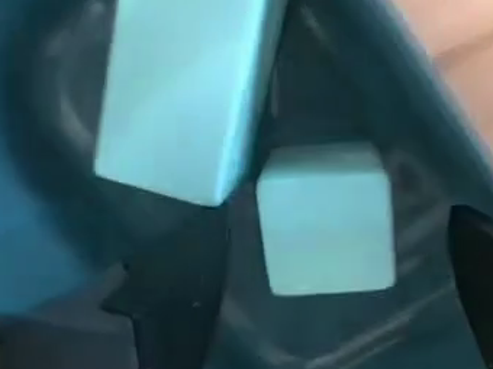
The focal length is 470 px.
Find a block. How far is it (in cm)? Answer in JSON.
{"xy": [324, 183], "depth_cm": 10.2}
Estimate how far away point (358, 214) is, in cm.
10.3
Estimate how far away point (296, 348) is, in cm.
15.0
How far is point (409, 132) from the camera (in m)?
0.132
